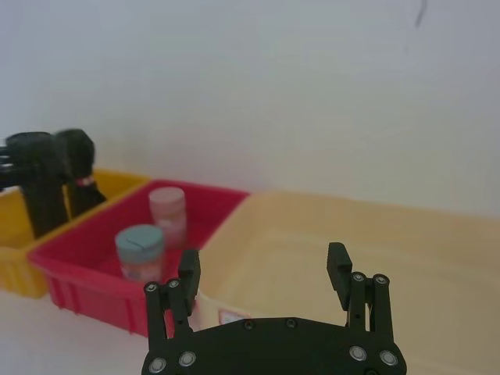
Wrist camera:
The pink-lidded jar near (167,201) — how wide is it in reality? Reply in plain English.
That'd be about 4.5cm.
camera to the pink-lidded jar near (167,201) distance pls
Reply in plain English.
Its depth is about 41.7cm.
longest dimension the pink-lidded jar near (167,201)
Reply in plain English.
Estimated 8.7cm.
